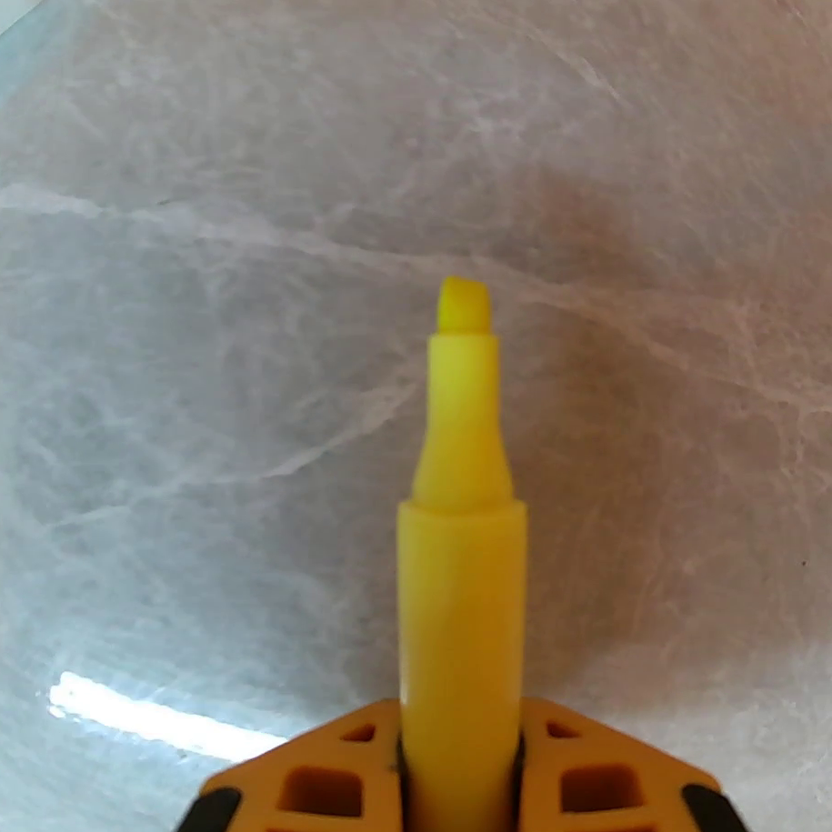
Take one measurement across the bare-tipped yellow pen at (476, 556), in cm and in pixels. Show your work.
Physical size ≈ 1.5 cm
Edge pixels: (398, 556), (526, 556)
Size in the image = 526 − 398 = 128 px
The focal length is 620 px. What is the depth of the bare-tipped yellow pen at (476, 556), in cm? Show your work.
Depth = focal length × physical size / size in the image = 620 × 1.5 / 128 = 7.3 cm
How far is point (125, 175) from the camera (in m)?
0.102
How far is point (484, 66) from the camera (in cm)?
10.5
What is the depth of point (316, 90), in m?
0.103
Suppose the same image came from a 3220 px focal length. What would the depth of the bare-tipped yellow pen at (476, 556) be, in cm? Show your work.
Depth = focal length × physical size / size in the image = 3220 × 1.5 / 128 = 37.7 cm
